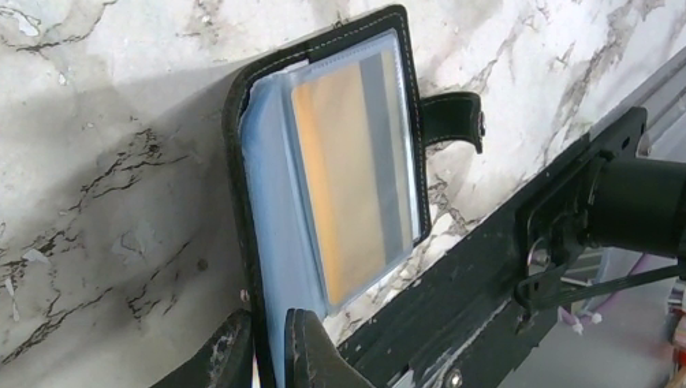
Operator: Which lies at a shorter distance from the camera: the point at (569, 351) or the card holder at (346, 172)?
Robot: The card holder at (346, 172) is nearer.
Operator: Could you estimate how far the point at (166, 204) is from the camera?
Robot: Approximately 17.5 centimeters.
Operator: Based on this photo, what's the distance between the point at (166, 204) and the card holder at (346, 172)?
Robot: Close to 6.5 centimeters.
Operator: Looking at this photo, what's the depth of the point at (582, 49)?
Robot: Roughly 38.8 centimeters from the viewpoint.
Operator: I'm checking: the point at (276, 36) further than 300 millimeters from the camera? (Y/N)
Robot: N
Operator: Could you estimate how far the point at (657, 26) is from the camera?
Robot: I'd say 48.8 centimeters.
